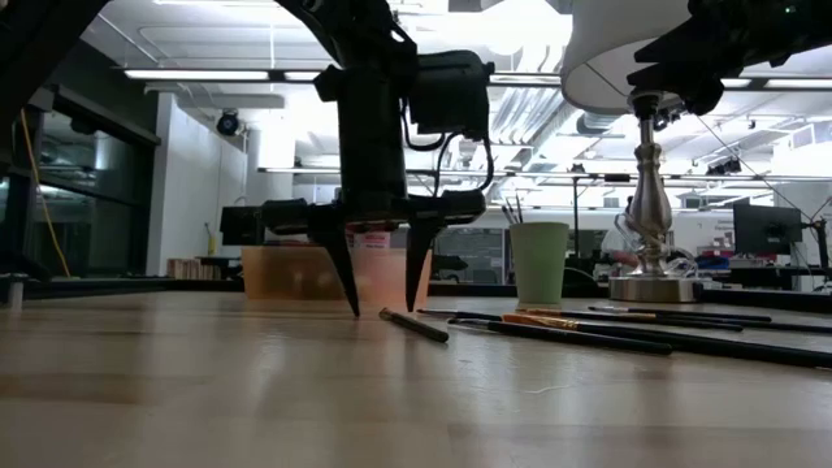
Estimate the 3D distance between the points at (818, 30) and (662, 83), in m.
0.13
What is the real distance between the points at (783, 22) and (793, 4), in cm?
2.0
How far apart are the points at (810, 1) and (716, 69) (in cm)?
8.6
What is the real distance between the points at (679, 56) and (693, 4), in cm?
10.9
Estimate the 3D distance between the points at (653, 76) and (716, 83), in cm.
8.1
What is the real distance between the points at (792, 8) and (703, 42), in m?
0.09
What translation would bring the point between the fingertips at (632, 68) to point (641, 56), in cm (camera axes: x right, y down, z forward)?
-0.2, -0.4, -2.2
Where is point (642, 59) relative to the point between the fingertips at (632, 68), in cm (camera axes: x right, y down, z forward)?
-0.1, 0.0, -2.4
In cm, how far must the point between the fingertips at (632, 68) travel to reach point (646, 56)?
2.5
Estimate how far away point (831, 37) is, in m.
0.41
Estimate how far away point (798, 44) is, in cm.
41.7
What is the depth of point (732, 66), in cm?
44.6
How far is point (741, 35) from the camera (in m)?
0.40
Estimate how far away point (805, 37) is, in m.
0.41
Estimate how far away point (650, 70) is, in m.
0.48
